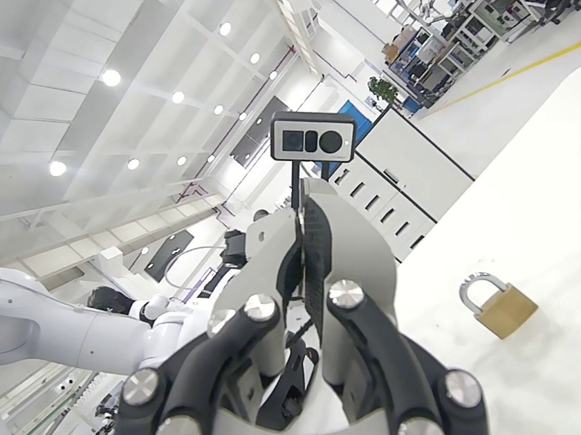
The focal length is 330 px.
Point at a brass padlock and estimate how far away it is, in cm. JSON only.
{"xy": [508, 308], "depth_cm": 28.6}
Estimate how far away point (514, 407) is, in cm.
23.5
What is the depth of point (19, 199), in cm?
431.7
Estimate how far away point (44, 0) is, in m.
3.158
